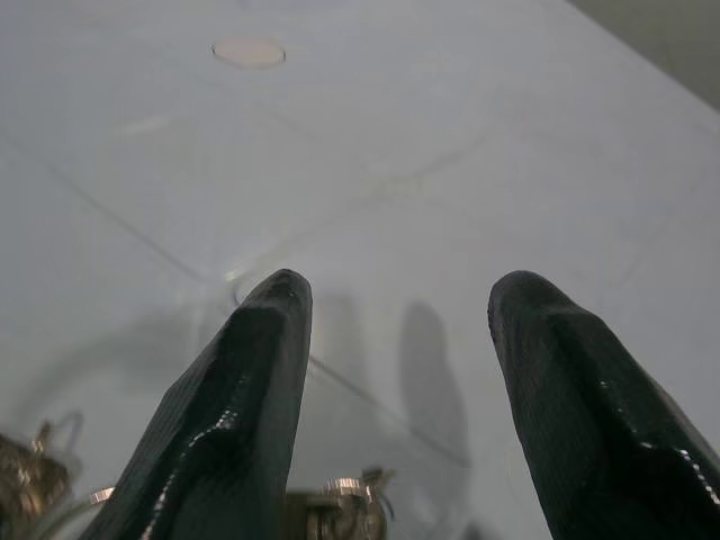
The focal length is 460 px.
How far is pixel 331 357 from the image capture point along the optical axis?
157 millimetres

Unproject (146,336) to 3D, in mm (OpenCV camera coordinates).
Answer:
(-68, 24, 150)

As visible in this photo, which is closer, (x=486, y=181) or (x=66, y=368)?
(x=66, y=368)

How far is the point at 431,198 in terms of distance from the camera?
232 millimetres

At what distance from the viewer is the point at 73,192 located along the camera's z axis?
19.1 centimetres

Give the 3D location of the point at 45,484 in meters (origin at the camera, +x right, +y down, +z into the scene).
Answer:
(-0.076, 0.054, 0.114)

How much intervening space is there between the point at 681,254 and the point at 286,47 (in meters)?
0.283

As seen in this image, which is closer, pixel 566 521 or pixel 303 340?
pixel 566 521

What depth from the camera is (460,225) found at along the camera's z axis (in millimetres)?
220

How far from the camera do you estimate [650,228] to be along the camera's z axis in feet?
0.810

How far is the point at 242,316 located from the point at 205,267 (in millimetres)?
107

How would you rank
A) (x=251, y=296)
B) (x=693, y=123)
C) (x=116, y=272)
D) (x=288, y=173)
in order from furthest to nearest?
(x=693, y=123), (x=288, y=173), (x=116, y=272), (x=251, y=296)

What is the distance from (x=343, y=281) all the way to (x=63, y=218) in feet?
0.365

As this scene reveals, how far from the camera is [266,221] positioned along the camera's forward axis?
0.657 feet

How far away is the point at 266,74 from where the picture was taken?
0.299 m

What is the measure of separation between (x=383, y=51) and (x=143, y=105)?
0.194m

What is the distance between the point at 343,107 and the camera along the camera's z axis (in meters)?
0.284

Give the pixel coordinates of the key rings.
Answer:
[339, 500]
